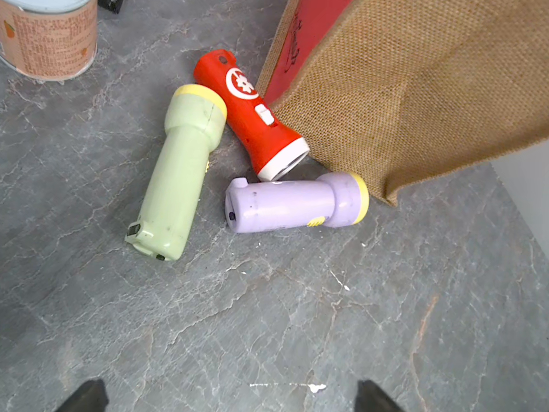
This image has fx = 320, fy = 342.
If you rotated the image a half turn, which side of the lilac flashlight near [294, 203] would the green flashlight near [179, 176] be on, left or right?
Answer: right
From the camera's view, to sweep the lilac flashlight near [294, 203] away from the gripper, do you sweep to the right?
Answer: yes
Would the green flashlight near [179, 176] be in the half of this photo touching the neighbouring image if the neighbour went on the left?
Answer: yes
